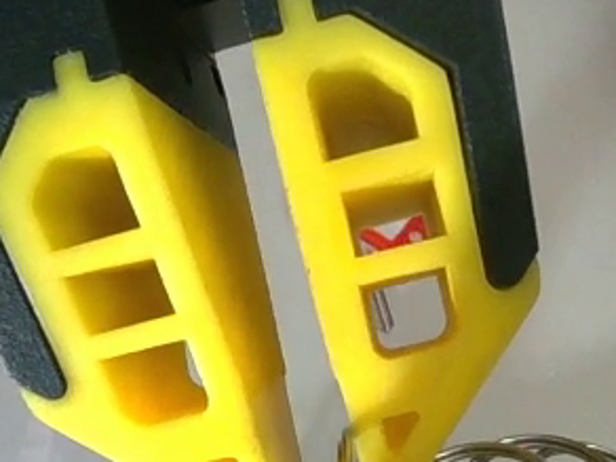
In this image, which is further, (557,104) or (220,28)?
(557,104)

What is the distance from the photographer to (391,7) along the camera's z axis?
8.9 cm

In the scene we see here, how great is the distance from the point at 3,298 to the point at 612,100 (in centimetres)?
26.6

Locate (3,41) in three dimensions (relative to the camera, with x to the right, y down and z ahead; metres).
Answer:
(-0.034, -0.021, 0.094)

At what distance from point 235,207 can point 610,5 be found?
0.844 feet

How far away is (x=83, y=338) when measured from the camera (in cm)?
9.9

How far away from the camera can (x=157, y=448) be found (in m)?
0.10

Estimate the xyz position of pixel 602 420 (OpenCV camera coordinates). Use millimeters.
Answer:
(91, 59, 251)

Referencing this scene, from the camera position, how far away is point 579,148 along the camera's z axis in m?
0.30

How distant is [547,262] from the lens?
10.98 inches

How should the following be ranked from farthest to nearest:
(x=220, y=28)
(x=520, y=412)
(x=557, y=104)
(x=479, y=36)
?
(x=557, y=104), (x=520, y=412), (x=220, y=28), (x=479, y=36)

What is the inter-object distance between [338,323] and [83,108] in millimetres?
38

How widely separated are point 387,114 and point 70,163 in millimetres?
38

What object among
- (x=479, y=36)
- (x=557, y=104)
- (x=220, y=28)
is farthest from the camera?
(x=557, y=104)

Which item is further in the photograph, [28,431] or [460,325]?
[28,431]

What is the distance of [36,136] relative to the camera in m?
0.09

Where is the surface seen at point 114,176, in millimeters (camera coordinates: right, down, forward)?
(-24, -7, 103)

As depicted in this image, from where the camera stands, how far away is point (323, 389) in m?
0.26

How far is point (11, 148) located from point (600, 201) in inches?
9.36

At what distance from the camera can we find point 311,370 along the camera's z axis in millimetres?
264

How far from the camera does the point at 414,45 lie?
0.295 feet

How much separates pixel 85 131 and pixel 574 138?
0.24 m
